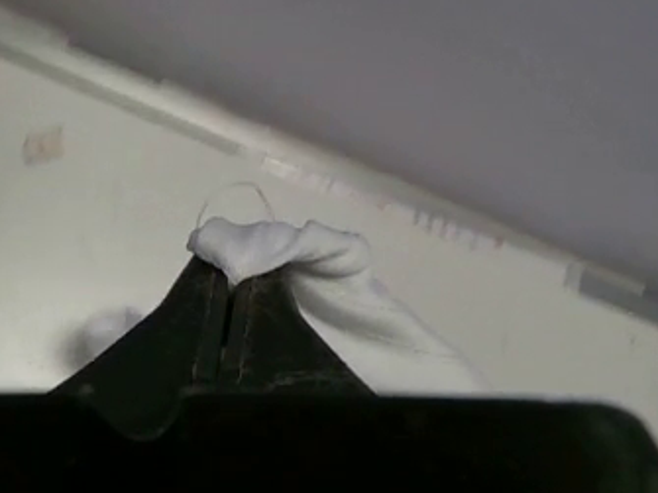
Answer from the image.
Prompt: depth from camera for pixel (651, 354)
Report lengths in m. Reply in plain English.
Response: Pixel (651, 354) sits 0.684 meters from the camera.

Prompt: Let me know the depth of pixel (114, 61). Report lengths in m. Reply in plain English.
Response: The distance between the lens and pixel (114, 61) is 0.554 meters.

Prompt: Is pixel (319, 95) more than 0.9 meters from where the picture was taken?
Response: No.

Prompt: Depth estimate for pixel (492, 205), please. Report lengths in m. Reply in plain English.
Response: Pixel (492, 205) is at a depth of 0.632 meters.

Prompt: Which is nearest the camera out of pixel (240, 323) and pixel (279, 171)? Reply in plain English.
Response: Measured from the camera, the closer of pixel (240, 323) and pixel (279, 171) is pixel (240, 323).

